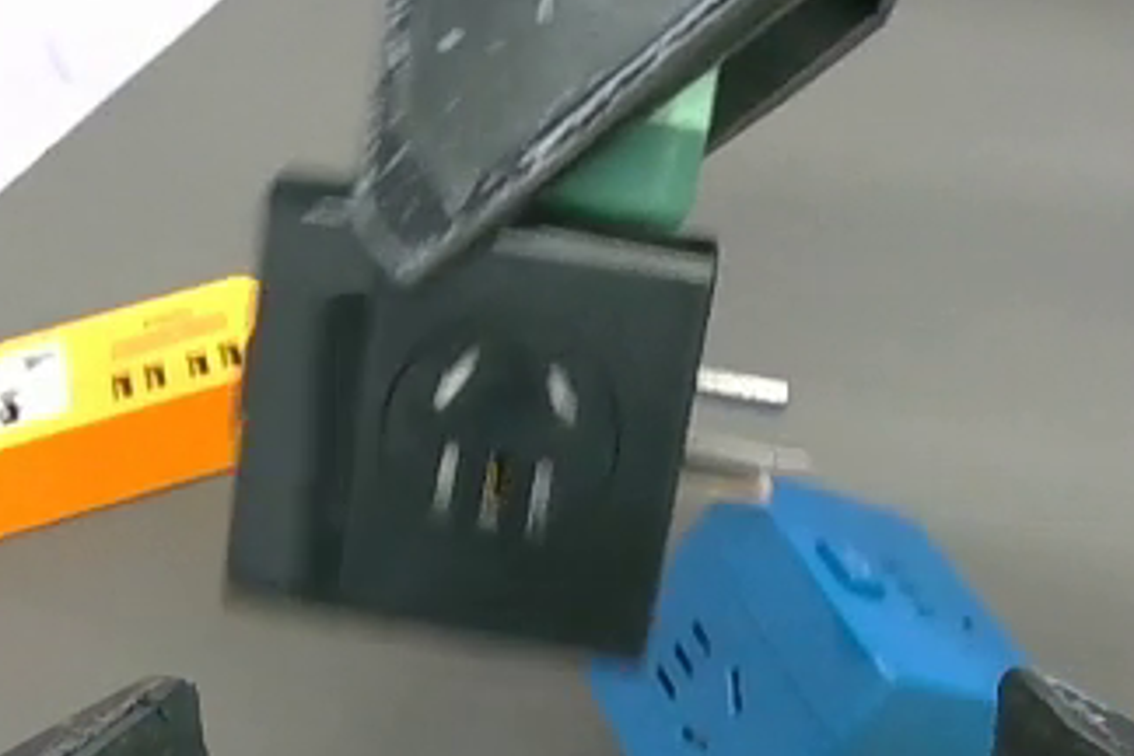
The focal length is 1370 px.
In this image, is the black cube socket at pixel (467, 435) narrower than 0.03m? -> no
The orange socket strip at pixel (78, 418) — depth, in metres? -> 0.377m
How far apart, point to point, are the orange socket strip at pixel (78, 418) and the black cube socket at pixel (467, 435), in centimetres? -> 23.6cm
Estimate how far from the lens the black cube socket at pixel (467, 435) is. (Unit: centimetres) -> 17.8cm
